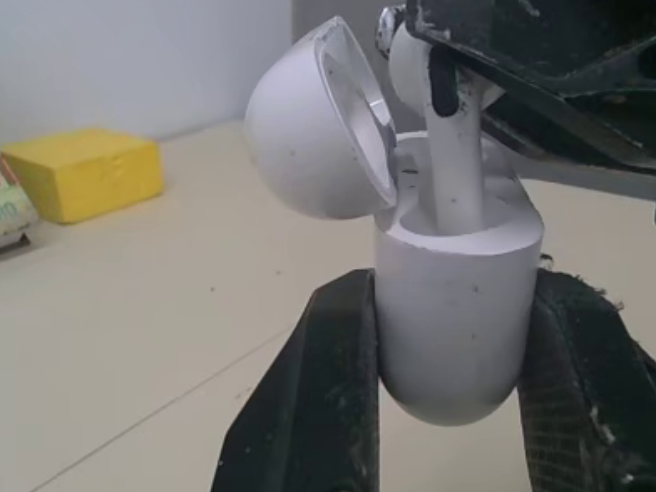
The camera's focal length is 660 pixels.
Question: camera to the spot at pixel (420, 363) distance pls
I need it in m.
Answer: The distance from the camera to the spot at pixel (420, 363) is 0.080 metres.

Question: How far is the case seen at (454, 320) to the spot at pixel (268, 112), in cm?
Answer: The real-world distance between the case seen at (454, 320) and the spot at pixel (268, 112) is approximately 3.2 centimetres.

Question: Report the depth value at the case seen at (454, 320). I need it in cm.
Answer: The case seen at (454, 320) appears at a camera distance of 7.6 centimetres.

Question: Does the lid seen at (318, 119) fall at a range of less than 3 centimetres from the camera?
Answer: No.

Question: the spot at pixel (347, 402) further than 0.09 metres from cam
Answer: No.

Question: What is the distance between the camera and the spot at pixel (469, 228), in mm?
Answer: Measured from the camera, the spot at pixel (469, 228) is 74 millimetres away.

